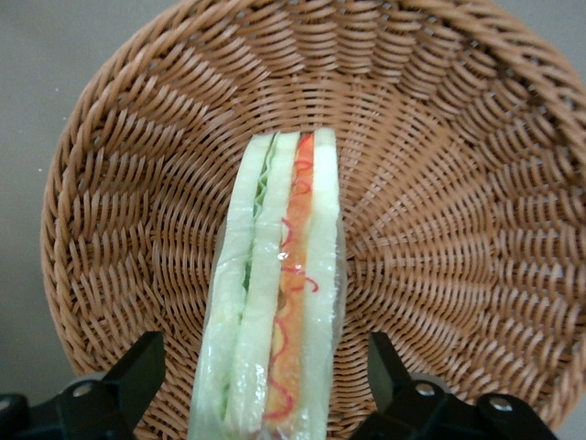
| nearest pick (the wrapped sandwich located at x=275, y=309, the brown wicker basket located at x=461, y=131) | wrapped sandwich |
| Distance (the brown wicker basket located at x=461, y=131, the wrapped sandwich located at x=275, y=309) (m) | 0.146 |
